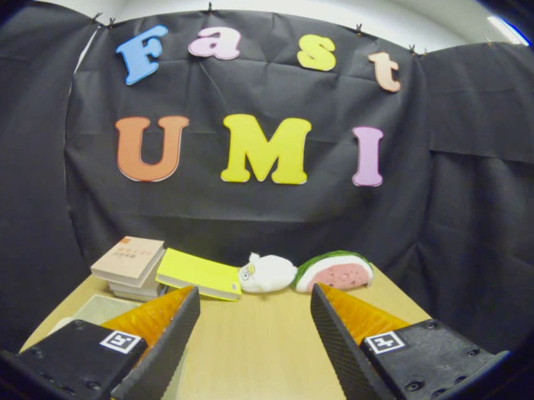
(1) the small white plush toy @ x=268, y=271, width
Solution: 7.1 inches.
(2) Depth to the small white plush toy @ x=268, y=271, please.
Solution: 25.7 inches.
